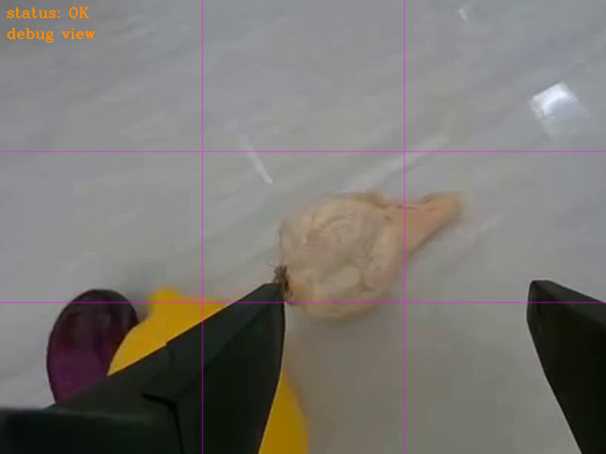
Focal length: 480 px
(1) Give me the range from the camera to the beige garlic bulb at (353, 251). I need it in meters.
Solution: ~0.144m
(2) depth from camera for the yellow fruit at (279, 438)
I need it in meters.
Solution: ~0.138m
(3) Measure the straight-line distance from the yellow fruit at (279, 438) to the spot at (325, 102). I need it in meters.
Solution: ~0.121m
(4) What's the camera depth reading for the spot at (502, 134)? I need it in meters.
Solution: ~0.182m
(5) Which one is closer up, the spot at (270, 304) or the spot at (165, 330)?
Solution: the spot at (270, 304)
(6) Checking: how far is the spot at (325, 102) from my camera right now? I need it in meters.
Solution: ~0.187m
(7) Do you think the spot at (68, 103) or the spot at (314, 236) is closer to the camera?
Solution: the spot at (314, 236)
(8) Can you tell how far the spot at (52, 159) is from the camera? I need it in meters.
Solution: ~0.186m
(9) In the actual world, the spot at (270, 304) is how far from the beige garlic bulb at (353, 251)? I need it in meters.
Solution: ~0.050m
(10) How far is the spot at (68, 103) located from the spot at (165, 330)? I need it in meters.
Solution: ~0.106m
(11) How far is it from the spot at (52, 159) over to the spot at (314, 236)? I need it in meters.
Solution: ~0.109m
